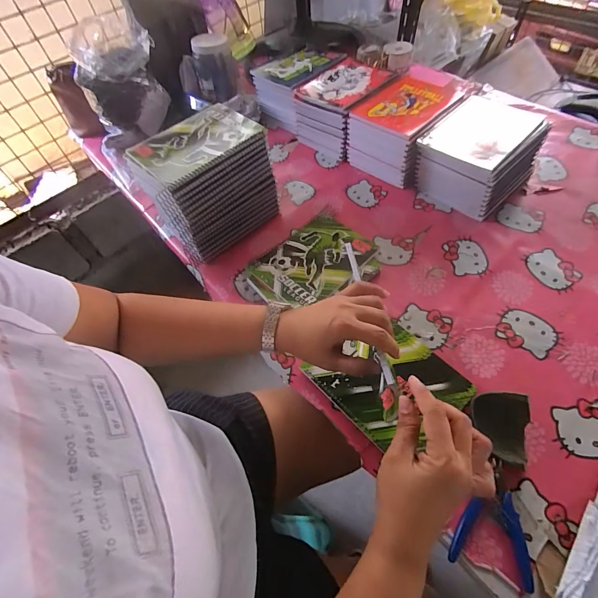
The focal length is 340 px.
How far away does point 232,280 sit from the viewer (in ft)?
2.09

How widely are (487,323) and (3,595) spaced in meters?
0.59

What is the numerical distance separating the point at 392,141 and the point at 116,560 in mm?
706

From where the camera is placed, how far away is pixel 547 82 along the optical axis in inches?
56.10

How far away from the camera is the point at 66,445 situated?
0.718ft

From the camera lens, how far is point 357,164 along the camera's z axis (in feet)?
2.51

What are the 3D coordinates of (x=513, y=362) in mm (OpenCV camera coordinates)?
(318, 95, 501)

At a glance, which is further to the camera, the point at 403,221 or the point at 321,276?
the point at 403,221

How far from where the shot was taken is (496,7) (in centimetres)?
123.3

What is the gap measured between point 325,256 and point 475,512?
431 mm

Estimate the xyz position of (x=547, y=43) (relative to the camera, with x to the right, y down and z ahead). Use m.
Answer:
(1.298, -1.334, 1.769)

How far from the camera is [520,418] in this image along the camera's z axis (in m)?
0.43

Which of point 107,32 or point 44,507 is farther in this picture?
point 107,32

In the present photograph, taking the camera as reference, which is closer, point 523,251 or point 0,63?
point 523,251

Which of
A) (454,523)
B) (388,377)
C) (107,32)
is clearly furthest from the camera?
(107,32)

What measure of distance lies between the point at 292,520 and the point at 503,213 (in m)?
0.72

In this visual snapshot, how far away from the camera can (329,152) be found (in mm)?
803

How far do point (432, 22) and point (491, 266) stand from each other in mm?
972

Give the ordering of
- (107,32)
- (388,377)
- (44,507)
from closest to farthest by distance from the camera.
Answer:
(44,507) < (388,377) < (107,32)

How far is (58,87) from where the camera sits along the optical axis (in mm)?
859

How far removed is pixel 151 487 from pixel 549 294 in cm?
62.1

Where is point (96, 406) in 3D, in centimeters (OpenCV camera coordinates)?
(-15.0, 7.9, 25.0)

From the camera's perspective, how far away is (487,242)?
2.029 ft
